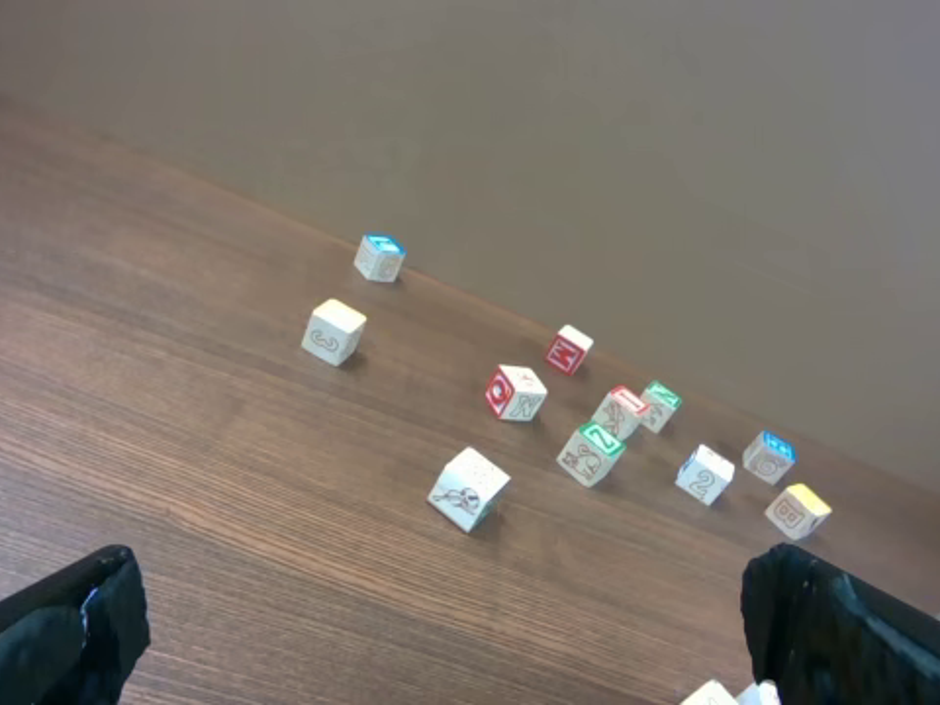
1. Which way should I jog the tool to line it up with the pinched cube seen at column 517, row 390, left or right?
For alignment with the pinched cube seen at column 517, row 390, the direction of travel is right.
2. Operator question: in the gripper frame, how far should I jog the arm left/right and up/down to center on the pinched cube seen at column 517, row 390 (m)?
To line the gripper up with the pinched cube seen at column 517, row 390 in its own frame, it should move 0.043 m to the right and 0.149 m down.
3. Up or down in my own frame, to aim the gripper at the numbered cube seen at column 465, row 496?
In gripper coordinates, pointing straight at the numbered cube seen at column 465, row 496 requires the gripper to move down.
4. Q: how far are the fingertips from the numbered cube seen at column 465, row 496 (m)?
Distance from the fingertips to the numbered cube seen at column 465, row 496: 0.255 m.
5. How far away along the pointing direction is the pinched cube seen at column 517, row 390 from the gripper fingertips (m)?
In the gripper's forward direction, the gap from the tips to the pinched cube seen at column 517, row 390 measures 0.323 m.
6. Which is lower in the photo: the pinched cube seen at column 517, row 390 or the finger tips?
The finger tips are lower in the photo.
